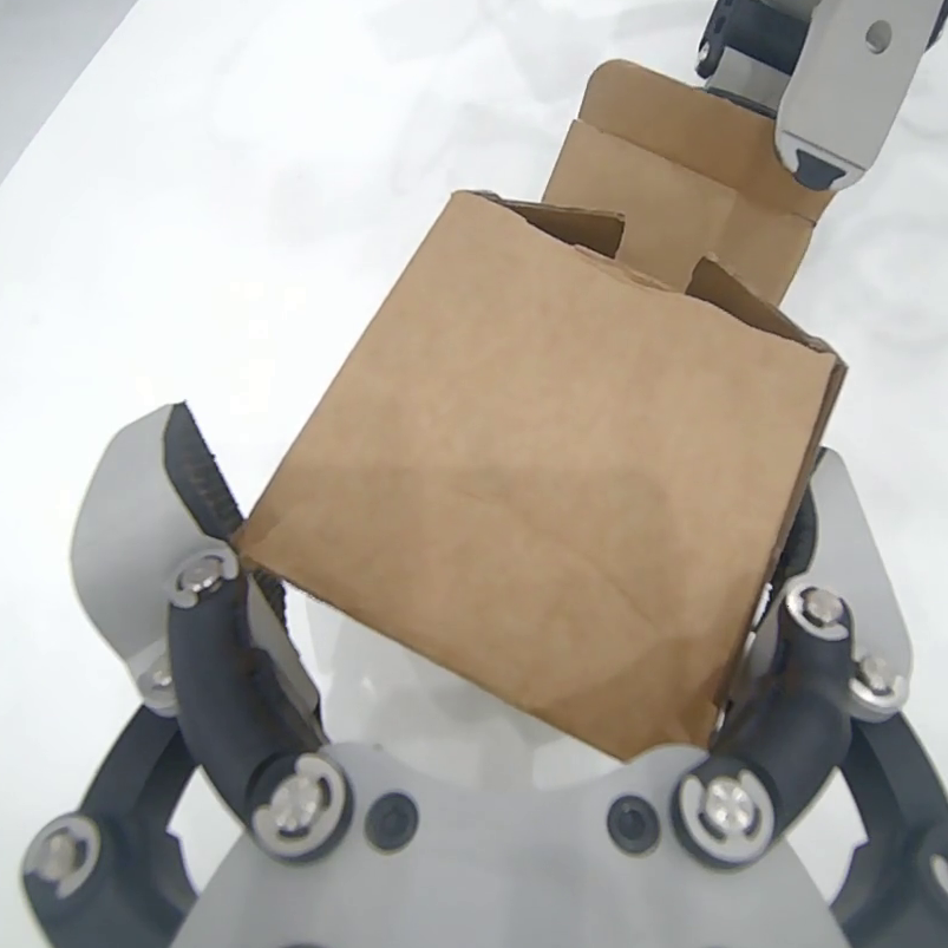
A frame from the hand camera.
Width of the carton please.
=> 8.0cm.
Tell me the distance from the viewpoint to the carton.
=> 9.4cm.
